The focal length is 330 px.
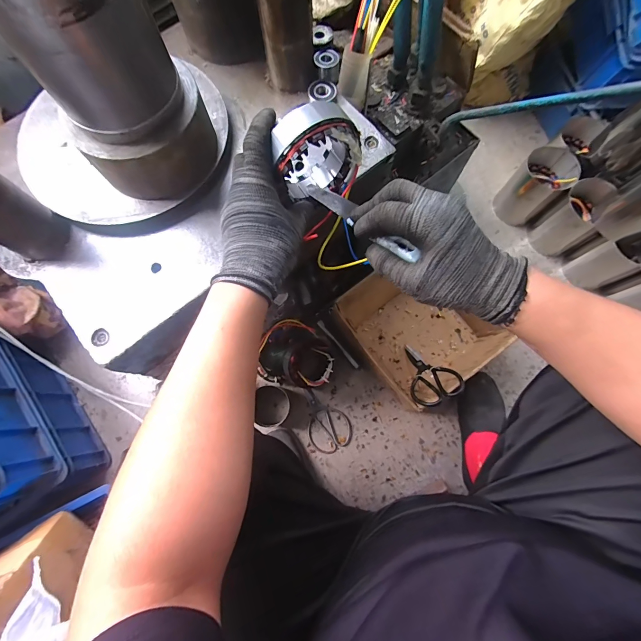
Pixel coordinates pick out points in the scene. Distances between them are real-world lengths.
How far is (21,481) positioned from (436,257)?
735 mm

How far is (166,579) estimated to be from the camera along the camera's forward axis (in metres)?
0.218

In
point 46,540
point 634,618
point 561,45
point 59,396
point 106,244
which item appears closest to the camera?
point 634,618

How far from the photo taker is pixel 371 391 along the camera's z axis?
0.808 meters

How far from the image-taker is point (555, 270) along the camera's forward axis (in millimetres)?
920

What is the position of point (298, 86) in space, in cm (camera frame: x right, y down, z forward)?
(-3.0, -32.8, 46.1)

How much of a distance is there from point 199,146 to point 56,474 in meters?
0.652

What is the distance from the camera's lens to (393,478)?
2.500 feet

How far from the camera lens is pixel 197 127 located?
0.367 metres

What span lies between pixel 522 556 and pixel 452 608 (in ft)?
0.233

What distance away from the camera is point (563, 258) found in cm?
91.3

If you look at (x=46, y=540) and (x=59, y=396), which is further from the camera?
(x=59, y=396)

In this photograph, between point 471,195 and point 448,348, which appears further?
point 471,195

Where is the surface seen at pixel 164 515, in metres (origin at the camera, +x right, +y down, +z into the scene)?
(-0.106, 0.133, 0.223)

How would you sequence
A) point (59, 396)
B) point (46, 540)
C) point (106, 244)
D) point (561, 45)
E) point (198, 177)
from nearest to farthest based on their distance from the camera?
1. point (198, 177)
2. point (106, 244)
3. point (46, 540)
4. point (59, 396)
5. point (561, 45)

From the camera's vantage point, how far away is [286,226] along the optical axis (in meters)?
0.326

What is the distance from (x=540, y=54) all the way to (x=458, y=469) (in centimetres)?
115.4

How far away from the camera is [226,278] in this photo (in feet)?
1.011

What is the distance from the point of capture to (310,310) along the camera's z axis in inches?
32.22

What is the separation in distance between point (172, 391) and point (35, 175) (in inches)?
14.40

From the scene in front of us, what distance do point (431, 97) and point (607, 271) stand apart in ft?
1.986

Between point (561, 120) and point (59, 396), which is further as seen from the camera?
point (561, 120)

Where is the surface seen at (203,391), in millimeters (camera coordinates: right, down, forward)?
(-96, 58, 269)
